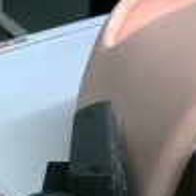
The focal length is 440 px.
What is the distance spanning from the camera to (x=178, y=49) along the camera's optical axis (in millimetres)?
97

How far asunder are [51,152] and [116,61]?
0.081m

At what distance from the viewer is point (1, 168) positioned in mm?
189

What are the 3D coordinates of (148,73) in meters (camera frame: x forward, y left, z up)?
(0.101, -0.012, 0.006)

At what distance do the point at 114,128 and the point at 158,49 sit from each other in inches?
0.92

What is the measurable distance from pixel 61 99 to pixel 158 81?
14.6 centimetres

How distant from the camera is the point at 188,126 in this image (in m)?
0.081

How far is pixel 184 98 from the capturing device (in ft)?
0.275

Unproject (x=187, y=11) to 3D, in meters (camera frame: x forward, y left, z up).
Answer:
(0.115, -0.023, 0.023)

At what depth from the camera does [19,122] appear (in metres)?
0.217

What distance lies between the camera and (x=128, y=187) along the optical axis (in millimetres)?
87

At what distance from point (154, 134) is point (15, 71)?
0.179 m

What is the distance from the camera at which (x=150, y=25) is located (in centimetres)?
12.9

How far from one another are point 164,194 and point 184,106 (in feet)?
0.056

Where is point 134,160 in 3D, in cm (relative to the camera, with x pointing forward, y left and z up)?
(8.9, -0.7, -1.3)

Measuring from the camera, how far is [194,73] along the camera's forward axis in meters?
0.087

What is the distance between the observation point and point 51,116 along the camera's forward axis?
0.733 ft
